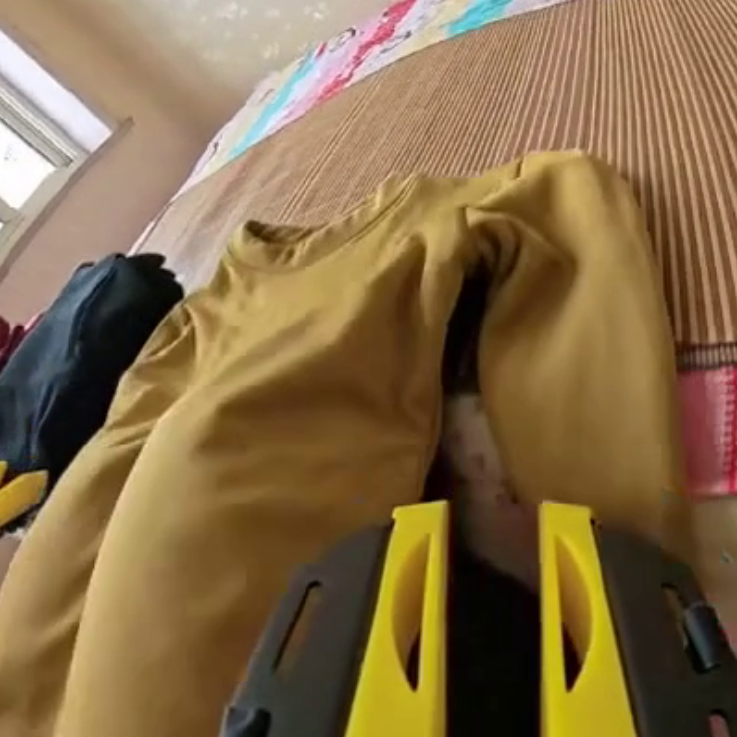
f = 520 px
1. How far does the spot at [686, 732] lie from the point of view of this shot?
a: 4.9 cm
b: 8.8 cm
a
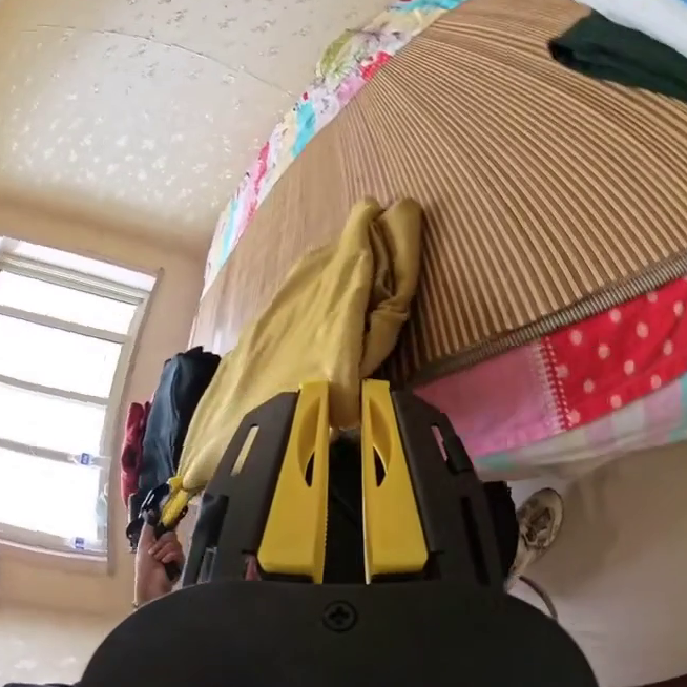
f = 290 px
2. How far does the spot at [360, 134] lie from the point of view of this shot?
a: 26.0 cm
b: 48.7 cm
b
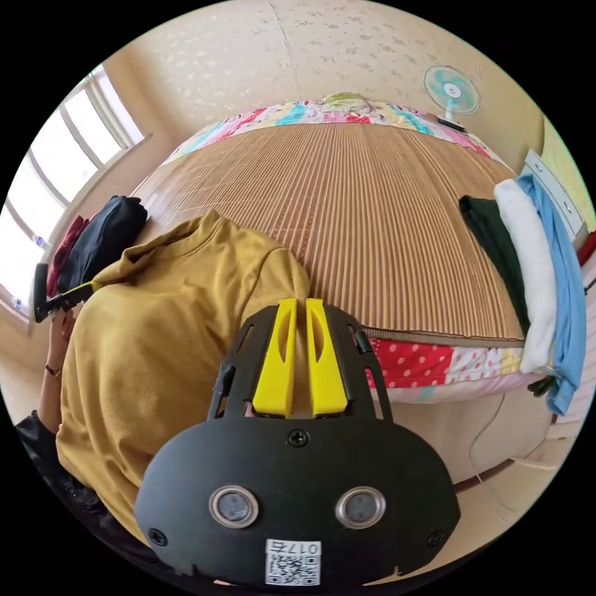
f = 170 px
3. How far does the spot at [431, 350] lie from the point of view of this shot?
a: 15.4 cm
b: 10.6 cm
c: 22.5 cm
a
